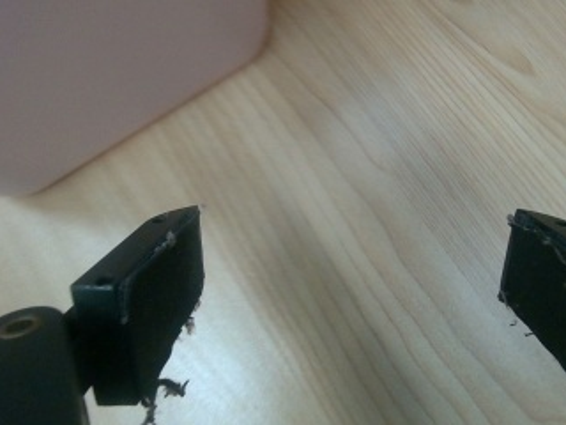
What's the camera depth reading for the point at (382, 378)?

16.2 cm.

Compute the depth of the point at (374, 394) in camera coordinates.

16.0 cm.

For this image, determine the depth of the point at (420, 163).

17.8 cm.

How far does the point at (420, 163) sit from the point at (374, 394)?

10.5 cm.

